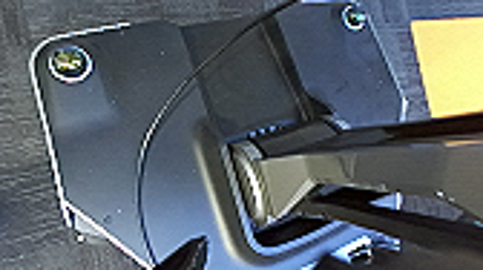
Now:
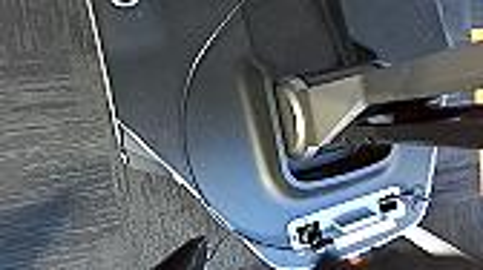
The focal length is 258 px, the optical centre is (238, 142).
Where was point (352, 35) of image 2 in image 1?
[307, 90]
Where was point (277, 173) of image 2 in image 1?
[241, 242]
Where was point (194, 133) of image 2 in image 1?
[150, 206]
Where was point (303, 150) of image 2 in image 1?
[264, 218]
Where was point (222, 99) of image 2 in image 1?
[180, 166]
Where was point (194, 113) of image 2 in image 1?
[150, 185]
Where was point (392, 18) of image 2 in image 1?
[343, 70]
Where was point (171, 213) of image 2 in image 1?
out of view
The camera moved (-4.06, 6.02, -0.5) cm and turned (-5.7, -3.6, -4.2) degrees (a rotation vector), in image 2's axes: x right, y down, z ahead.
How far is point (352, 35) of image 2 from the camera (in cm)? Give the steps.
In image 1: (307, 90)
Lens distortion: small
Corrected for the turn = (307, 90) rotated by (5.7, 3.6, 4.2) degrees = (331, 67)
Disparity in y = 67 − 35 = 32 px
Pixels from centre = 67 − 142 = -75 px
Depth = (focal length × move down − pixels from centre × move ahead) ÷ disparity = (258 × 6.02 − (-75) × (-0.5)) ÷ 32 = (1553.16 − 37.5) ÷ 32 = 1515.66 ÷ 32 = 47.4 cm
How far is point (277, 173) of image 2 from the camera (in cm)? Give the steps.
In image 1: (241, 242)
Lens distortion: small
Corrected for the turn = (241, 242) rotated by (5.7, 3.6, 4.2) degrees = (251, 214)
Disparity in y = 214 − 173 = 41 px
Pixels from centre = 214 − 142 = 72 px
Depth = (focal length × move down − pixels from centre × move ahead) ÷ disparity = (258 × 6.02 − 72 × (-0.5)) ÷ 41 = (1553.16 − (-36)) ÷ 41 = 1589.16 ÷ 41 = 38.8 cm
